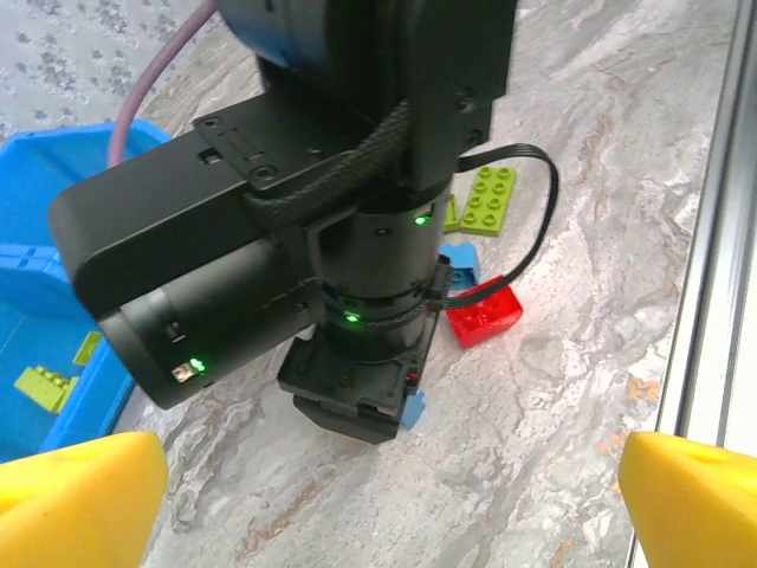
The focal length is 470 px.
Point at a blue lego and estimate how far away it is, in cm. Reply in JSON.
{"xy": [419, 408], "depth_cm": 31.4}
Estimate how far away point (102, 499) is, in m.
0.075
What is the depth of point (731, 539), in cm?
6.4
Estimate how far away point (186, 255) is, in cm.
12.5
